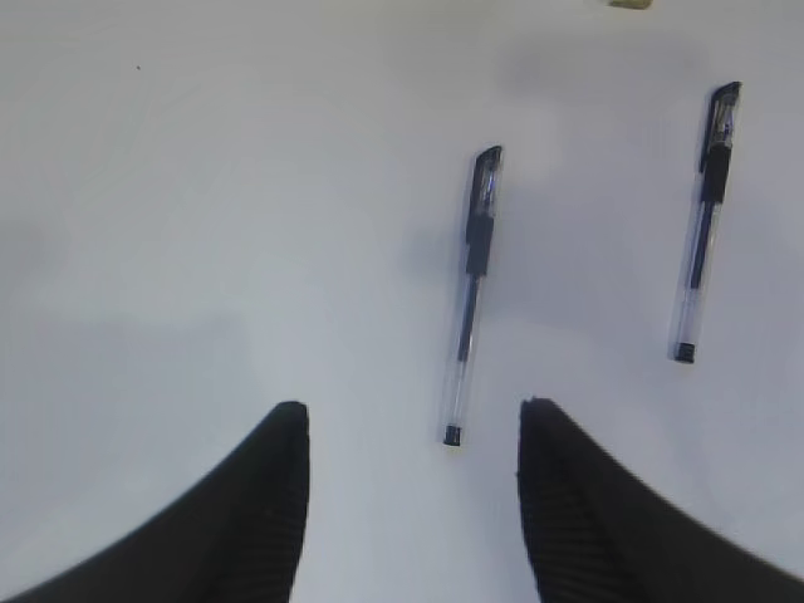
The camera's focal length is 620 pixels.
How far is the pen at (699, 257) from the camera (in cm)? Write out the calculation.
True size ≈ 14.7 cm
Opposite edges: (684, 361), (726, 86)
Size in pixels = √((726 - 684)² + (361 - 86)²) = 278 px
Distance from the camera = focal length × true size / size in pixels = 620 × 14.7 / 278 = 32.8 cm
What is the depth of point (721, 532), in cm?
28.8
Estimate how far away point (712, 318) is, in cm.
30.8
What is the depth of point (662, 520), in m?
0.08
